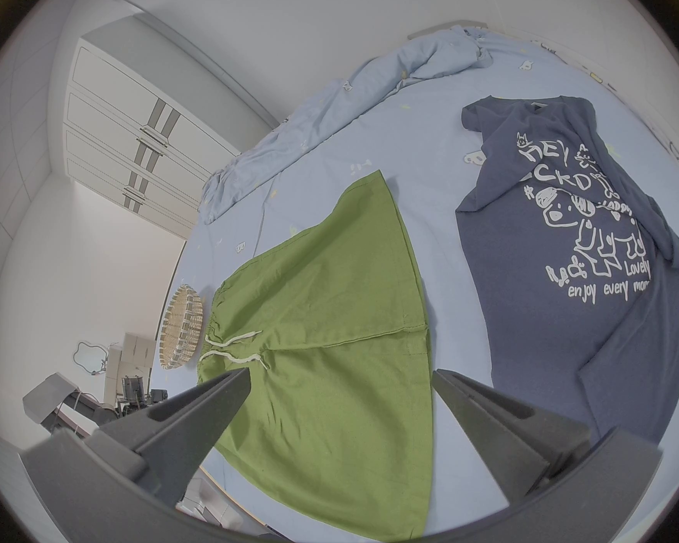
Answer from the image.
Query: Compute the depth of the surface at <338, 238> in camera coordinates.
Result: ~0.330 m
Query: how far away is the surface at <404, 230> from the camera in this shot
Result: ~0.271 m
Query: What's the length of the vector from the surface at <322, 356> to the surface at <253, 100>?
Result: ~1.795 m
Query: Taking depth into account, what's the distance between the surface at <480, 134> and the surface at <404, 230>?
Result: ~0.227 m
